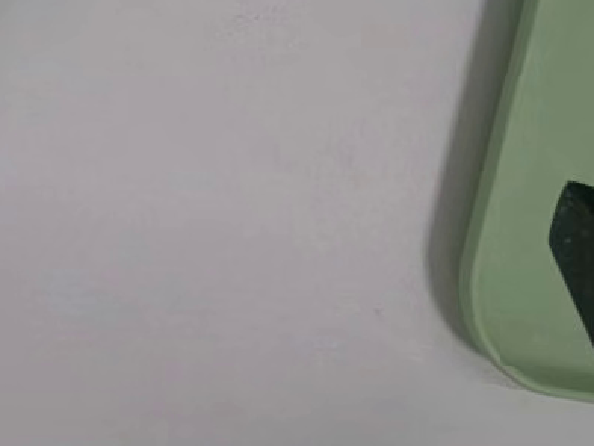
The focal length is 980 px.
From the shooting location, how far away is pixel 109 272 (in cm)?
26.7

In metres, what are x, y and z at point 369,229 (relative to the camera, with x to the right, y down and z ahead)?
(0.019, 0.002, 0.289)

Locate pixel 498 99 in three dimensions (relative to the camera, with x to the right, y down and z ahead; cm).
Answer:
(5.6, -3.5, 29.6)

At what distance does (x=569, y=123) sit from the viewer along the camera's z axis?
0.30m

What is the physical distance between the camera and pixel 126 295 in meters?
0.27

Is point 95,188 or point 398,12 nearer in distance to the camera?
point 95,188

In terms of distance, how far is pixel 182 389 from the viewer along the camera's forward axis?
0.909 ft

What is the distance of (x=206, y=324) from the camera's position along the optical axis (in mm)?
277

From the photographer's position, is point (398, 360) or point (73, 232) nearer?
point (73, 232)

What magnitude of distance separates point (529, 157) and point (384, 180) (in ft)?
0.14

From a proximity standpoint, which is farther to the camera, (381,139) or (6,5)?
(381,139)

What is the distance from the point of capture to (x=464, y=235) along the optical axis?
29.8cm

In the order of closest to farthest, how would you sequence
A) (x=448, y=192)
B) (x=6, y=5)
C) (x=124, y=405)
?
(x=6, y=5) < (x=124, y=405) < (x=448, y=192)

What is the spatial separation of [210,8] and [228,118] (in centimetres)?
3.0

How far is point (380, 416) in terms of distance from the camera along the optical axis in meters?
0.30

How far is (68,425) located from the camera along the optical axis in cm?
26.8

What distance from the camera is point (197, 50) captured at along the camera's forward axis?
0.27m

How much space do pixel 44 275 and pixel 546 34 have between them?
0.521ft

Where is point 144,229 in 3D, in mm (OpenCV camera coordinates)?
(-43, 2, 269)

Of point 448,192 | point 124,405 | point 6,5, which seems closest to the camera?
point 6,5

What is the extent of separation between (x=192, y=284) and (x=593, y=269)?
0.16 metres

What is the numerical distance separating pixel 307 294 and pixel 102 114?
0.08 meters
